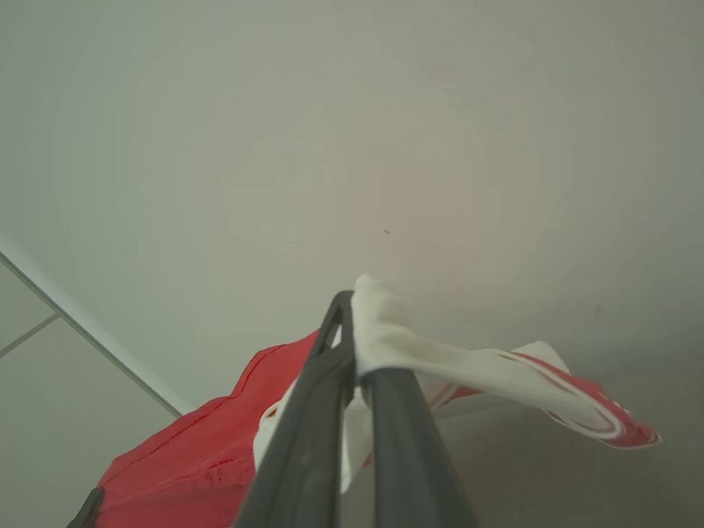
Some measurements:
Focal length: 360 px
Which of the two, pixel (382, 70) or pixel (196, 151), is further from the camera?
Pixel (196, 151).

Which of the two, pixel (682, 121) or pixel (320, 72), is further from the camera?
Pixel (320, 72).

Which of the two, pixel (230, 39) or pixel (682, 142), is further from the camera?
Pixel (230, 39).

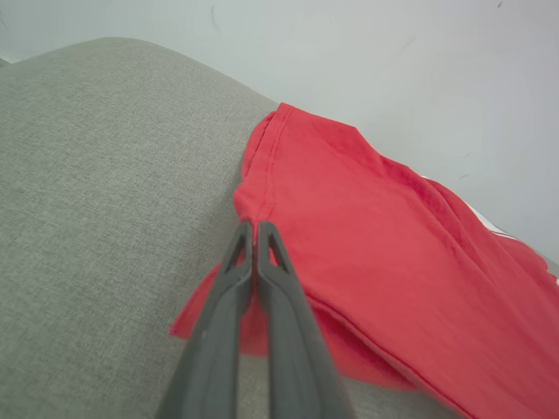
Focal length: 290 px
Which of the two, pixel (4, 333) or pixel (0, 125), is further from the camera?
Pixel (0, 125).

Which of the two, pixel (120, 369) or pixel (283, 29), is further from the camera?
Pixel (283, 29).

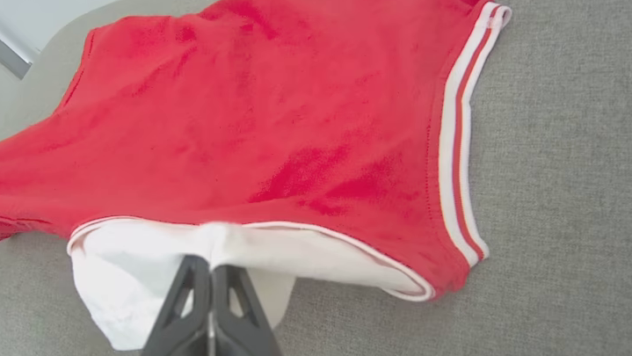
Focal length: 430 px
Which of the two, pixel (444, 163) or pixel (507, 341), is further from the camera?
Pixel (444, 163).

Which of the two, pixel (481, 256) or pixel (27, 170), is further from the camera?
Pixel (27, 170).

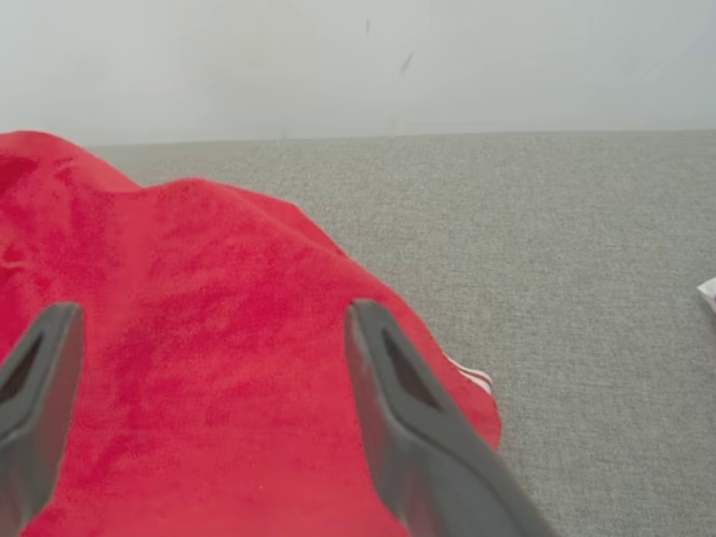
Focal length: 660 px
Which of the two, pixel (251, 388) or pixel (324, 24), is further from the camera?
Pixel (324, 24).

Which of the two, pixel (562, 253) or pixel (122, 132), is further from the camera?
Pixel (122, 132).

